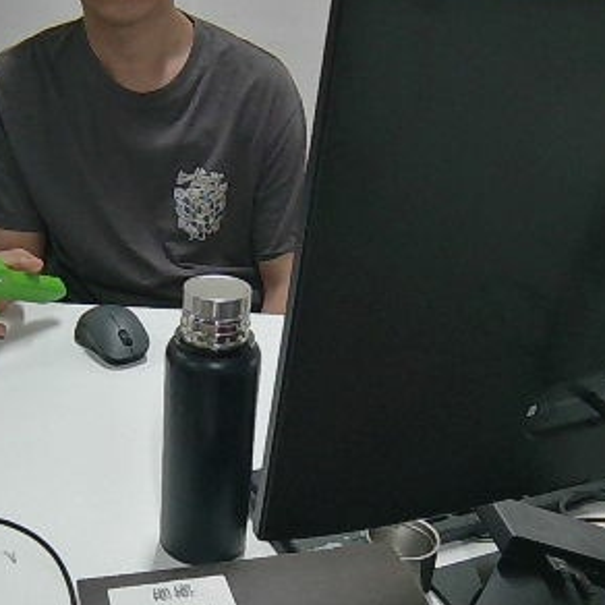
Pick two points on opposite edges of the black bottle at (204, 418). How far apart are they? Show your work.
True size ≈ 6.6 cm
Edges: (165, 417), (254, 421)
Apparent size = √((254 - 165)² + (421 - 417)²) = 89 px
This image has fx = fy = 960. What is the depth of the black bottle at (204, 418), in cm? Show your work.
Depth = focal length × true size / apparent size = 960 × 6.6 / 89 = 71.2 cm
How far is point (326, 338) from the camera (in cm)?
50.3
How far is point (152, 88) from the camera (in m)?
1.286
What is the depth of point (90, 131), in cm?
129.4
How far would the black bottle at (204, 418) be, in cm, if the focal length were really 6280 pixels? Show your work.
Depth = focal length × true size / apparent size = 6280 × 6.6 / 89 = 465.7 cm
